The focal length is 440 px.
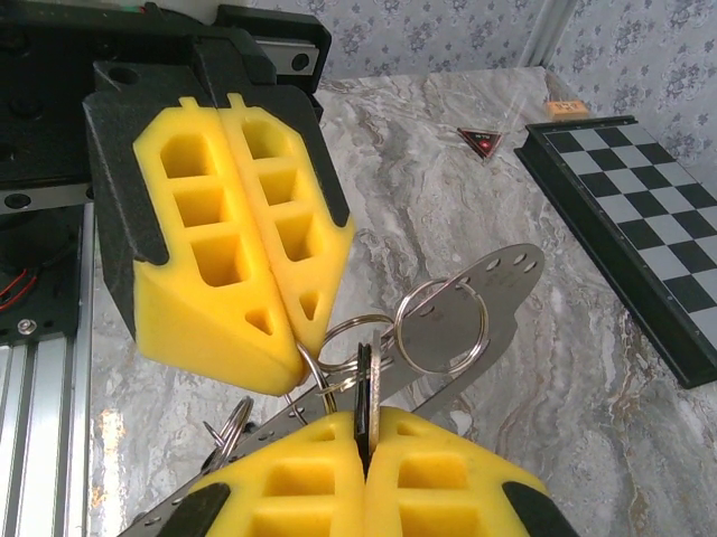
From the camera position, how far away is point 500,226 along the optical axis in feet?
1.703

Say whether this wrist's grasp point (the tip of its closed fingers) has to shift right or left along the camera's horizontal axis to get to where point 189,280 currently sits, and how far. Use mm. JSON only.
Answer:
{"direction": "left", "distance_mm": 34}

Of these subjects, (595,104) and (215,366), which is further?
(595,104)

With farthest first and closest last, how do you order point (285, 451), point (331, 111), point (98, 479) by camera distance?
1. point (331, 111)
2. point (98, 479)
3. point (285, 451)

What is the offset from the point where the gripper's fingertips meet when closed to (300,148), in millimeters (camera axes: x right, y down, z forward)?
(-16, -65, 15)

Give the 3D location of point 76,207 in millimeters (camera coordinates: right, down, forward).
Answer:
(-296, -64, 453)

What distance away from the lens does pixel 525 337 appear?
0.433m

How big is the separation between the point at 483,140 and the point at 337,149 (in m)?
0.204

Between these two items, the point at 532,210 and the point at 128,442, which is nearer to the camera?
the point at 128,442

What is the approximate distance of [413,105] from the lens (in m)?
0.647

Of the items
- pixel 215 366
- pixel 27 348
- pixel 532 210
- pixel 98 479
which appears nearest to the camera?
pixel 215 366

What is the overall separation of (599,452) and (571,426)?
2.9cm

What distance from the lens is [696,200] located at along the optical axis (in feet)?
1.729

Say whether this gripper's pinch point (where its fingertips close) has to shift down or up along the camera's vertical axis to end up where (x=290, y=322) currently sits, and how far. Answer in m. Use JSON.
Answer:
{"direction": "up", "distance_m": 0.024}

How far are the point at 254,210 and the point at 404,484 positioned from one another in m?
0.062

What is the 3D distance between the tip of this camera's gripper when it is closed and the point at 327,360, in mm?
306

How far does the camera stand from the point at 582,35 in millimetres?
719

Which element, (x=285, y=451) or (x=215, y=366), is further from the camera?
(x=215, y=366)

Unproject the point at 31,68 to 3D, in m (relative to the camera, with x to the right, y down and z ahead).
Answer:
(-0.070, -0.043, 0.093)

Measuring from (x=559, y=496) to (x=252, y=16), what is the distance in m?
0.389

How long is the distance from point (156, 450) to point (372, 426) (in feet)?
1.054

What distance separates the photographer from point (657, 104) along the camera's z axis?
2.030ft

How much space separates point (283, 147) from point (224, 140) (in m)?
0.016

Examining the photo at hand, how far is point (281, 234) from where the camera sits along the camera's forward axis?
10.2 cm

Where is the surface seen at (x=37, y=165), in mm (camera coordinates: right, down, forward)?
(-84, -27, 112)

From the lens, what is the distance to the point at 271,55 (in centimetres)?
13.6

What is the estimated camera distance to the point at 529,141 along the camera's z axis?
1.906ft
